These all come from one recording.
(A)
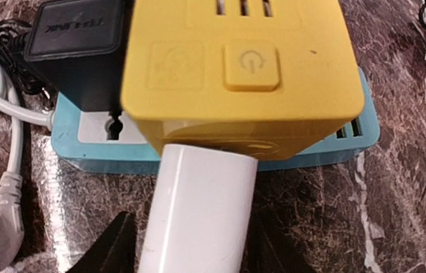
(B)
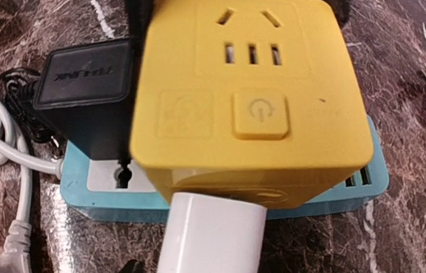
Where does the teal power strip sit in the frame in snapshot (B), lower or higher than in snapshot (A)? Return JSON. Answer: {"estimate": "lower"}
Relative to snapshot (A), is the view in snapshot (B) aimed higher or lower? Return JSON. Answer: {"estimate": "higher"}
